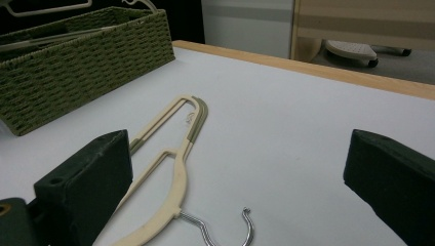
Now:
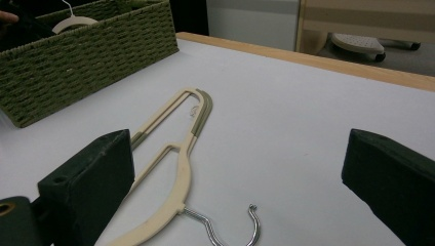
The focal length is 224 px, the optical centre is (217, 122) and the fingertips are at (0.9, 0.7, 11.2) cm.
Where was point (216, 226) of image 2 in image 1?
[211, 229]
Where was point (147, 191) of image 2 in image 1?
[143, 196]
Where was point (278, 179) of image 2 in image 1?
[271, 183]
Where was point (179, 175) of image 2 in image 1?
[175, 181]
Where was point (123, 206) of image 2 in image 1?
[120, 211]
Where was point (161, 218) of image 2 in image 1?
[158, 222]
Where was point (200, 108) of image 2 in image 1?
[196, 114]
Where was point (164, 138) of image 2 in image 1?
[161, 145]
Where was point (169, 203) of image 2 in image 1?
[166, 208]
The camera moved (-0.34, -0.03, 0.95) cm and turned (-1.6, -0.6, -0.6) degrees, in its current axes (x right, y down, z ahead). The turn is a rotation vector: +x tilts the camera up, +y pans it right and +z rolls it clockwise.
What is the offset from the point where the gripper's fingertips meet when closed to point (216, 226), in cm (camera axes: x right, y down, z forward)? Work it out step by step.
Same point in image 1: (211, 229)
Lens distortion: small
Corrected for the turn = (211, 229) rotated by (1.6, 0.6, 0.6) degrees = (212, 221)
Parallax in y = 221 - 226 = -5 px, too small to triangulate
Depth ≈ 21.4 cm
Right of the camera = (x - centre x) × depth / focal length = (216 - 217) × 21.4 / 224 = -0.1 cm
Down from the camera = (y - centre y) × depth / focal length = (226 - 122) × 21.4 / 224 = 9.9 cm
From the fingertips = (right, down, depth) - fingertips = (-0.1, 9.9, 21.4) - (0.9, 0.7, 11.2) = (-1.0, 9.2, 10.2) cm
Would the fingertips close on that exact spot? no
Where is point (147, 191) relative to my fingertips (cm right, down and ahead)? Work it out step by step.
Same point in image 1: (143, 196)
Lens distortion: small
Corrected for the turn = (143, 196) rotated by (1.6, 0.6, 0.6) degrees = (145, 188)
Parallax in y = 188 - 191 = -3 px, too small to triangulate
Depth ≈ 25.5 cm
Right of the camera = (x - centre x) × depth / focal length = (147 - 217) × 25.5 / 224 = -8.0 cm
Down from the camera = (y - centre y) × depth / focal length = (191 - 122) × 25.5 / 224 = 7.9 cm
From the fingertips = (right, down, depth) - fingertips = (-8.0, 7.9, 25.5) - (0.9, 0.7, 11.2) = (-8.9, 7.2, 14.3) cm
Would the fingertips close on that exact spot? no
